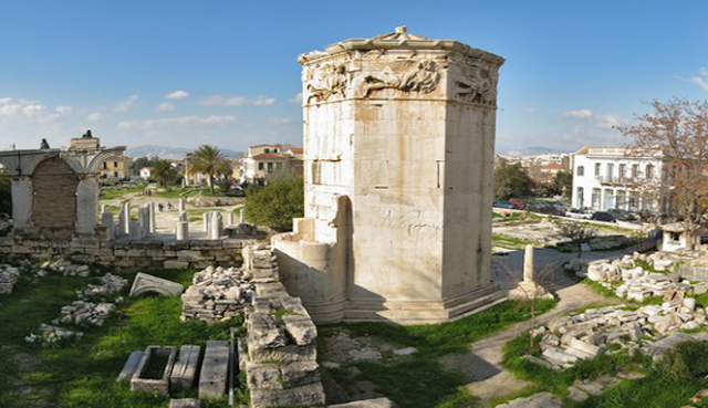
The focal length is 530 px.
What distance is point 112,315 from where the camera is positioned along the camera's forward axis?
987 cm

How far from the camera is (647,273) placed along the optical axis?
45.6 feet

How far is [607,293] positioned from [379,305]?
254 inches

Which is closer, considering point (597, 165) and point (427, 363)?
point (427, 363)

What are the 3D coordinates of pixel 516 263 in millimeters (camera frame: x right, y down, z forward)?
(5408, 1993, 17562)

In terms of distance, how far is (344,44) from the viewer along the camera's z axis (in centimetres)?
1112

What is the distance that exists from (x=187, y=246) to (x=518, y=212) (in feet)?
105

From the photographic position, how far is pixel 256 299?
27.2 feet

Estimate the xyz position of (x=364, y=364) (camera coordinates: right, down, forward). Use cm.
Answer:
(18, 274, 899)

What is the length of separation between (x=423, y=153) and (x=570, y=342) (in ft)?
15.4

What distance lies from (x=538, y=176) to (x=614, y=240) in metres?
52.8

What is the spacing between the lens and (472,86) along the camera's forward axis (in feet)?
38.8

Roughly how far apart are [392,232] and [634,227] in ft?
87.0

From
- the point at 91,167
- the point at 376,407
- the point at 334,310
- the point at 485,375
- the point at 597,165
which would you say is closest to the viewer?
the point at 376,407

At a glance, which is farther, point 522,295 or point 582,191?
point 582,191

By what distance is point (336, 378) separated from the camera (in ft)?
26.9

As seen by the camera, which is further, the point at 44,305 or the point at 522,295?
the point at 522,295

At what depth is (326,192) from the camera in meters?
12.0

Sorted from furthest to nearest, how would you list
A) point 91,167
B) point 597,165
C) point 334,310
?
point 597,165
point 91,167
point 334,310

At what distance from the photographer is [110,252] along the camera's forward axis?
43.2ft

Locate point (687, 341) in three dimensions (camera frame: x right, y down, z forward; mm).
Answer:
(5327, 2191, 8406)

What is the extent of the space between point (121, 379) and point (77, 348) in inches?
70.3

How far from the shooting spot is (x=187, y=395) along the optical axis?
6.66 meters
